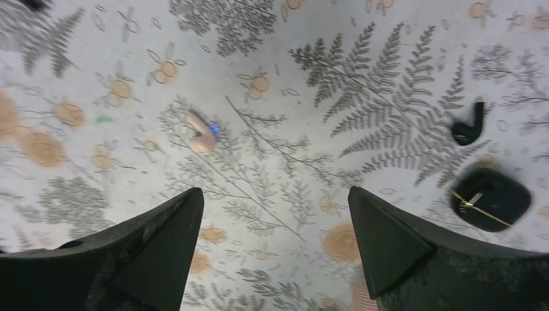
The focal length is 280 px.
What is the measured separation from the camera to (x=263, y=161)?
21.1 centimetres

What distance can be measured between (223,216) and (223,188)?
1.03 inches

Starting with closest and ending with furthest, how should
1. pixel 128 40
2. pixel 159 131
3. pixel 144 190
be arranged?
pixel 128 40 < pixel 159 131 < pixel 144 190

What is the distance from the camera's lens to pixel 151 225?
0.093m

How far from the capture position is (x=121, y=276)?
0.236 feet

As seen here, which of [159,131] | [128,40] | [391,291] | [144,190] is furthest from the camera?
[144,190]

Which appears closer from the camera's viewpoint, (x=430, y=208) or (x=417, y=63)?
(x=417, y=63)

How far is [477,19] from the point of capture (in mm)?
171

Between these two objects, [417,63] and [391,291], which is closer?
[391,291]

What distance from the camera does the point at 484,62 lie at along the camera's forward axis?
0.181 meters

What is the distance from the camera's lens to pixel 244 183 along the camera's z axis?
8.61 inches

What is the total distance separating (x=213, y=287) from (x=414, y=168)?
20.9 cm

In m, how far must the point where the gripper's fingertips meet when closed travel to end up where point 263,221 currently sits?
0.092

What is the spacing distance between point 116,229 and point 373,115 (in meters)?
0.168

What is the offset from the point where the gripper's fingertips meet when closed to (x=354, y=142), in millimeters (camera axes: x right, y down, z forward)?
(57, -30, 55)

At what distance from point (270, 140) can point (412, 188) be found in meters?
0.120

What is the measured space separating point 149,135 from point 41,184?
0.338 feet

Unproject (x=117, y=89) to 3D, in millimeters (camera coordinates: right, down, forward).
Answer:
(-108, -47, 188)

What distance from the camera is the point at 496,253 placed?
0.058m

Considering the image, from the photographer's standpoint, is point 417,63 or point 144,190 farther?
point 144,190

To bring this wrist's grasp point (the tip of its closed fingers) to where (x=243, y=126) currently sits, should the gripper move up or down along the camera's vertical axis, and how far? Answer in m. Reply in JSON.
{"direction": "up", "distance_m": 0.041}

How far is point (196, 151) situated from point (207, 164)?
0.042 ft

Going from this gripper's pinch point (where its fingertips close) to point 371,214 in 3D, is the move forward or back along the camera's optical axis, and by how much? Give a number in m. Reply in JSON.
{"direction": "back", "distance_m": 0.035}

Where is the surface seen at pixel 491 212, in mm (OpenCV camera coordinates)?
(158, 40, 205)

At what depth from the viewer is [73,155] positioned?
0.208m

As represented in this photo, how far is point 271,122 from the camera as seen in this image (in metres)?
0.198

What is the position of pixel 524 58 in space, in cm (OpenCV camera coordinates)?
(16.1, -6.5, 18.0)
